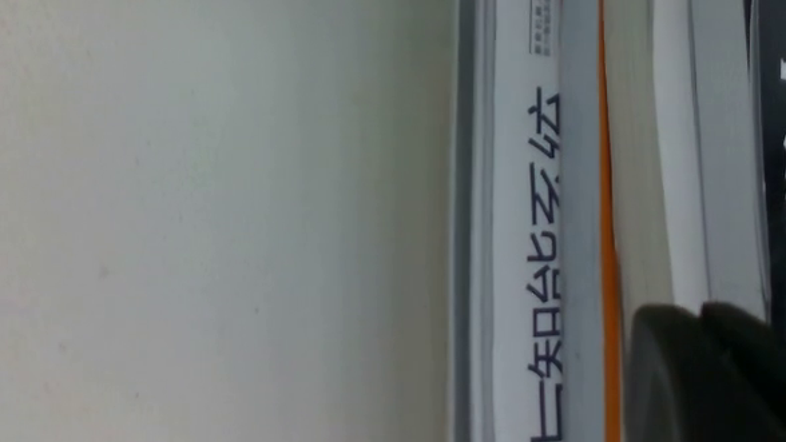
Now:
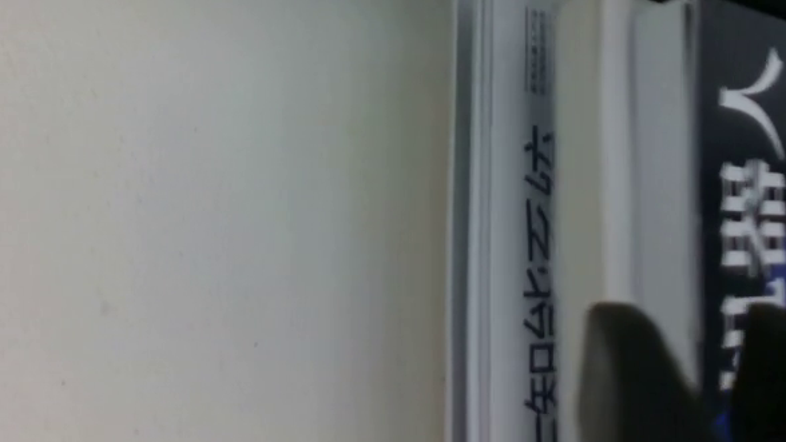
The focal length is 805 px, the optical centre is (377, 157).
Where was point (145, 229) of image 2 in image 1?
[143, 195]
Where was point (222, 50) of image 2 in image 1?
[219, 14]
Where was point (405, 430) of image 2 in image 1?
[406, 396]
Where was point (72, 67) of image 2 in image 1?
[67, 31]
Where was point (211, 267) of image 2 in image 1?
[211, 234]
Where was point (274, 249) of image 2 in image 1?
[274, 216]
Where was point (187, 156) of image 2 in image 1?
[185, 123]
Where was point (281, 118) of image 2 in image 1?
[280, 84]
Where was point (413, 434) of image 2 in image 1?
[414, 400]
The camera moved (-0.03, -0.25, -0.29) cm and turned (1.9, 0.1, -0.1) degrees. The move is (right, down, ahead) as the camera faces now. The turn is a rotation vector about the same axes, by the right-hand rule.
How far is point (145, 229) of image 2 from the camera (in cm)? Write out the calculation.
Match in image 1: (143, 195)
Lens distortion: small
Corrected for the turn = (143, 195) rotated by (-1.9, -0.1, 0.1) degrees = (141, 221)
Shift in y = 221 - 229 = -8 px, too small to triangulate
Depth ≈ 25.1 cm
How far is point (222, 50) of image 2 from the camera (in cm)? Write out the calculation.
Match in image 1: (219, 14)
Lens distortion: small
Corrected for the turn = (219, 14) rotated by (-1.9, -0.1, 0.1) degrees = (219, 41)
Shift in y = 41 - 50 = -9 px, too small to triangulate
Depth ≈ 27.6 cm
